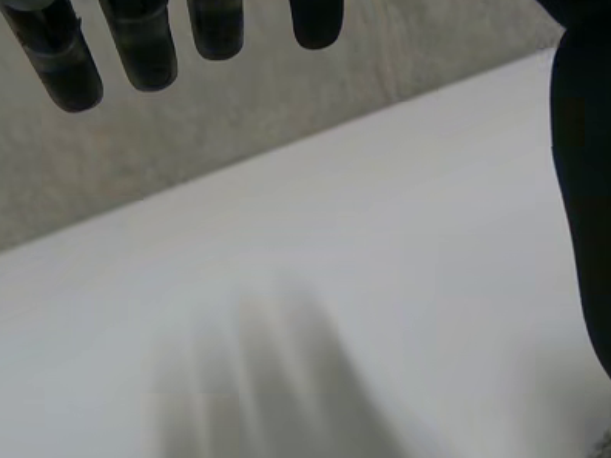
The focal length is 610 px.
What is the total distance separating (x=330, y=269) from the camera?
14.50 inches

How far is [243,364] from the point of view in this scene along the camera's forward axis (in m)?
0.31

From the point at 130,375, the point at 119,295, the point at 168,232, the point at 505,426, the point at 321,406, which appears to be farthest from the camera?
the point at 168,232

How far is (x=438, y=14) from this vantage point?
60.8cm

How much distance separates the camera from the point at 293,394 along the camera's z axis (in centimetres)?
27.3

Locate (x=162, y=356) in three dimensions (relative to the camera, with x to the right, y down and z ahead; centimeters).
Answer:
(-7.9, 7.1, 33.4)

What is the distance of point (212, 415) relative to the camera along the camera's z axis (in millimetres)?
276

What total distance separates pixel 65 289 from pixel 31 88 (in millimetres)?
196

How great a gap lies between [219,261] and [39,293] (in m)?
0.15

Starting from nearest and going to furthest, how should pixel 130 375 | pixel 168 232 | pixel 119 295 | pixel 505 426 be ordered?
pixel 505 426 < pixel 130 375 < pixel 119 295 < pixel 168 232

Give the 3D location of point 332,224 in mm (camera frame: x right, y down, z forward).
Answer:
(19, -3, 423)

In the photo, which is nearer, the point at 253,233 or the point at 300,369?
the point at 300,369

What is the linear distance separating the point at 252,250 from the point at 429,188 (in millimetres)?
132

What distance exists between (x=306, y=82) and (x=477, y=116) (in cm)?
17.1

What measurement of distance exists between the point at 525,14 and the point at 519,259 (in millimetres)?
407

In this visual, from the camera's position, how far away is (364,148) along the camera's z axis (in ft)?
1.77

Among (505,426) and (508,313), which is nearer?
(505,426)

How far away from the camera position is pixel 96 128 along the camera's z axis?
57.4 centimetres

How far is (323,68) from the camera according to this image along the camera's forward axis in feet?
1.97

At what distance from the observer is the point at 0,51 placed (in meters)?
0.53

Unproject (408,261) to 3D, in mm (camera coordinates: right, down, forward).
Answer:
(60, 19, 349)

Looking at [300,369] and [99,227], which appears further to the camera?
[99,227]

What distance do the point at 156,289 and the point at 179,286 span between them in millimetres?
19
